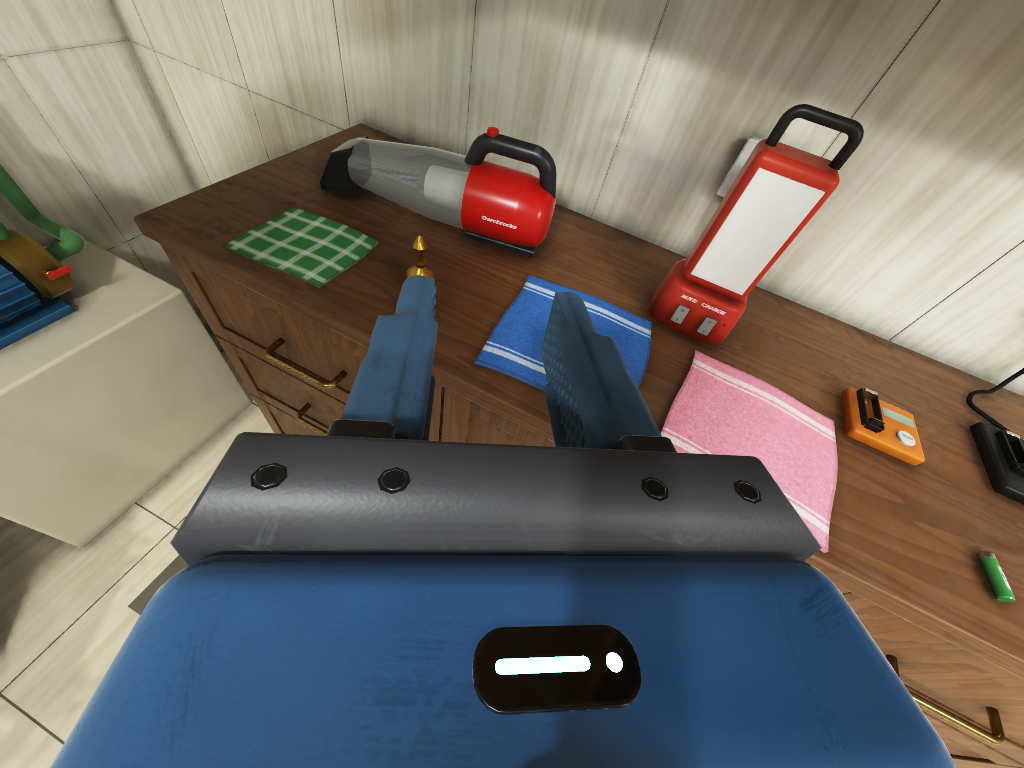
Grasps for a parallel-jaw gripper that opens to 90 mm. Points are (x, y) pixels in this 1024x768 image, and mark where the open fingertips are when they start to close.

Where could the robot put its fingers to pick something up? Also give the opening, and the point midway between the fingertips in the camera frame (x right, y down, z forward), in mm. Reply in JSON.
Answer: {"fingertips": [[960, 534], [1020, 622]], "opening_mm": 86, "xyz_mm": [515, 207, 425]}

